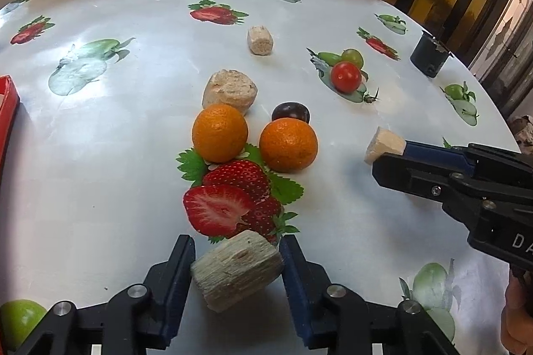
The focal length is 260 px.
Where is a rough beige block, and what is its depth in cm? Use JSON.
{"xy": [236, 271], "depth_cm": 9.9}
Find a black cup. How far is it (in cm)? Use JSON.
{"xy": [428, 54], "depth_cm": 30.2}
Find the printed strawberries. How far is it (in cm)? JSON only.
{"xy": [234, 199], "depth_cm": 15.4}
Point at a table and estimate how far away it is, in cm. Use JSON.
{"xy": [114, 167], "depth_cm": 15.2}
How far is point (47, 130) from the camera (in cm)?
15.8
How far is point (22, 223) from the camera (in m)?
0.12
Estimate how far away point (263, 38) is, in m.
0.22
